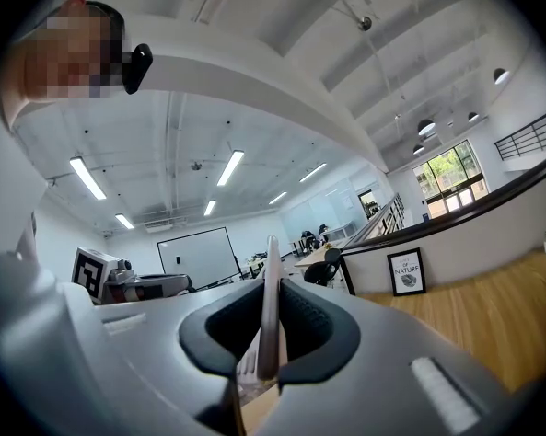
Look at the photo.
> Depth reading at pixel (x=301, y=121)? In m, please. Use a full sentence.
From where the picture was taken, pixel (x=301, y=121) is about 1.21 m away.
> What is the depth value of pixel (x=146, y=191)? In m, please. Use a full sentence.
From the lens, pixel (x=146, y=191) is about 3.08 m away.
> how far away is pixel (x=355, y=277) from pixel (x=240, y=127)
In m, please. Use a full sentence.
As the crow flies, pixel (x=240, y=127) to pixel (x=355, y=277) is 3.47 m.
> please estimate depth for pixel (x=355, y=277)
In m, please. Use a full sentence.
Relative to the camera, pixel (x=355, y=277) sits at a depth of 0.68 m.
